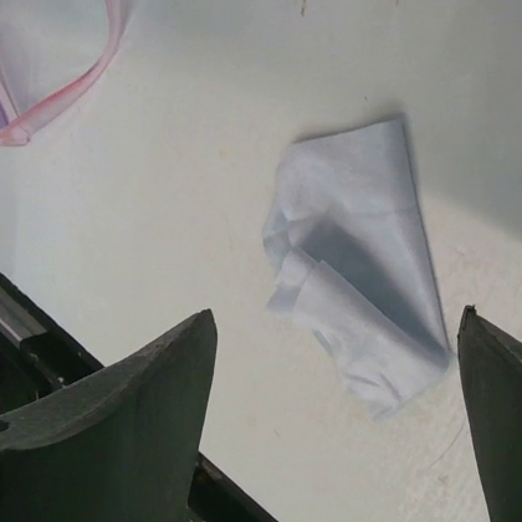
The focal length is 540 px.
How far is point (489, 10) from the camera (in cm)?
16.9
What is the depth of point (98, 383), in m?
0.094
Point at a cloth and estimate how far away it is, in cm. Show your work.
Location: (346, 245)
Opposite edges: (319, 138), (378, 416)
Size in the image = √((378 − 319)² + (416 − 138)²) = 284 px
Real size ≈ 11.7 cm
Depth = focal length × real size / size in the image = 540 × 11.7 / 284 = 22.2 cm
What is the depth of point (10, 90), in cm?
33.0
